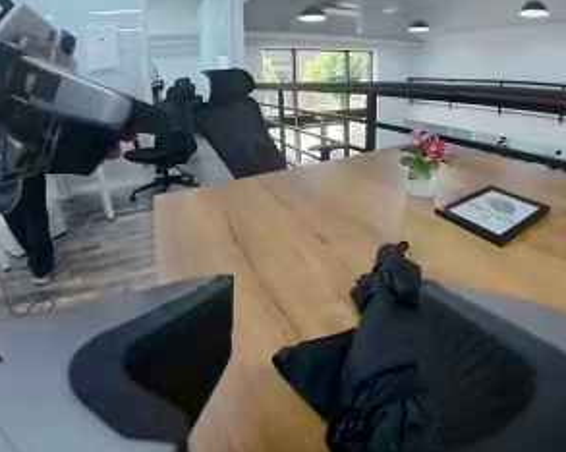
Is the distance from the camera to the spot at pixel (56, 78) greater than the distance to the umbrella located at (379, 375)? (yes/no)
Answer: No
Is the spot at pixel (495, 356) located more distant from the camera compared to the spot at pixel (277, 230)? (yes/no)
Answer: No
Is the distance from the camera to the spot at pixel (53, 136) smaller than the distance from the camera to the spot at pixel (422, 170)? (yes/no)
Answer: Yes
How far back from the lens is the spot at pixel (242, 172)? Measure in inches. Roughly is fine.
Answer: 56
